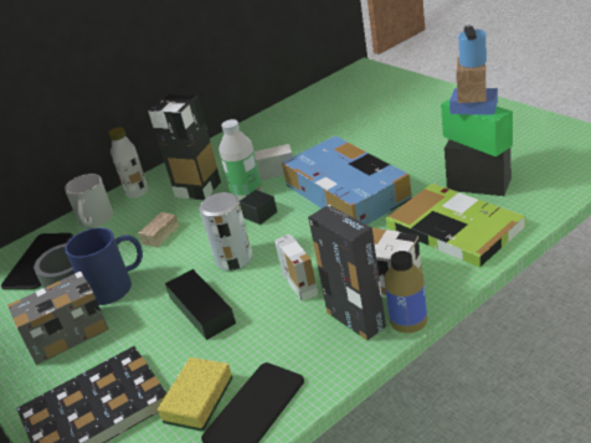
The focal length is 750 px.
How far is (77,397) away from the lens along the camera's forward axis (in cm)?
106.8

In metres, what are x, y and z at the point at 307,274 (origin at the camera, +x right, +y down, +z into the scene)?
(0.018, 0.082, 1.164)

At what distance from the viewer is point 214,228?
4.029ft

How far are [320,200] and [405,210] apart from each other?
162mm

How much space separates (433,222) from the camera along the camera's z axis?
1.257 metres

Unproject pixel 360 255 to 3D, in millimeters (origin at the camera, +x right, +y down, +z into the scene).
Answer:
(87, 45, 1011)

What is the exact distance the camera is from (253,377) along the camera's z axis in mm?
1060

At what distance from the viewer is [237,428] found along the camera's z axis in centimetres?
99.1

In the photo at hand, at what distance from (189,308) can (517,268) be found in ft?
1.691

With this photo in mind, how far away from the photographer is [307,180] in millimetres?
1383

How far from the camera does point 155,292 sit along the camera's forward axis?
4.165ft

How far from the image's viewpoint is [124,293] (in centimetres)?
127.5

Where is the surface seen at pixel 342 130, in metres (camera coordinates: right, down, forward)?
(0.100, -0.194, 1.615)

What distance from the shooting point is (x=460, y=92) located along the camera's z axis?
1.236 metres
